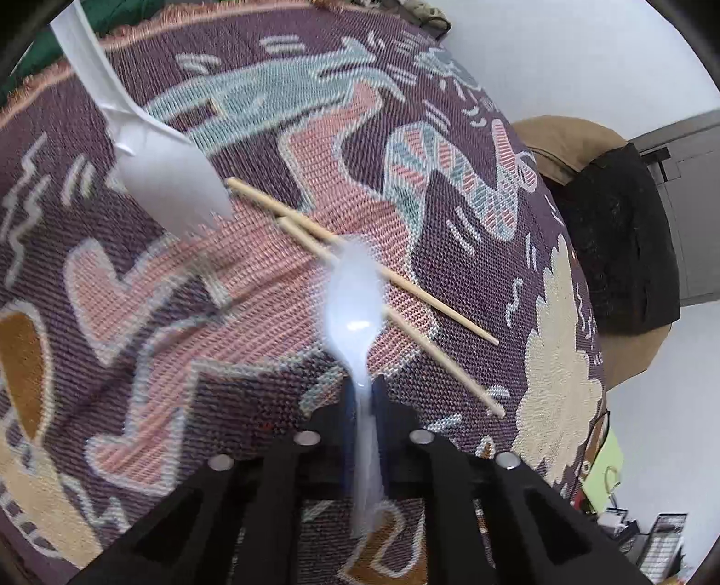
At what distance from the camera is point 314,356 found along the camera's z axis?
0.412 ft

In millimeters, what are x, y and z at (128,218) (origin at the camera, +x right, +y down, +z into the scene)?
(-108, -37, 96)

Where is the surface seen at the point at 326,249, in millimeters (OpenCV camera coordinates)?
(-16, -21, 136)

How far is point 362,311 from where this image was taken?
133 millimetres

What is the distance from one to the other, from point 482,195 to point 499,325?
106 mm

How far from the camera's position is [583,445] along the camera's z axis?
0.251 meters

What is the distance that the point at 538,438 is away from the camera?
0.642 ft

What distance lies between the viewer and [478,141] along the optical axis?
228mm

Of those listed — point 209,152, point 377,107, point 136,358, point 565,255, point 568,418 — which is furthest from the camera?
point 565,255

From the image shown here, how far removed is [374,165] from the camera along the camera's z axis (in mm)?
162

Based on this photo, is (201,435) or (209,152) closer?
(201,435)

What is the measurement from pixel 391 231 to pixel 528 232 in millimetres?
166

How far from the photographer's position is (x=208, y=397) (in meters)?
0.101

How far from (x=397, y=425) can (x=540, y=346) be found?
7.86 inches

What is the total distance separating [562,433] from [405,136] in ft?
1.063

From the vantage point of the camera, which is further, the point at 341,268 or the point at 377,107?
the point at 377,107

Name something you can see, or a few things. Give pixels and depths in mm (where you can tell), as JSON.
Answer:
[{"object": "fork", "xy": [162, 180]}, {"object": "white plastic spoon", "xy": [356, 299], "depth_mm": 134}]

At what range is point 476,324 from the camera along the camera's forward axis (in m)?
0.176
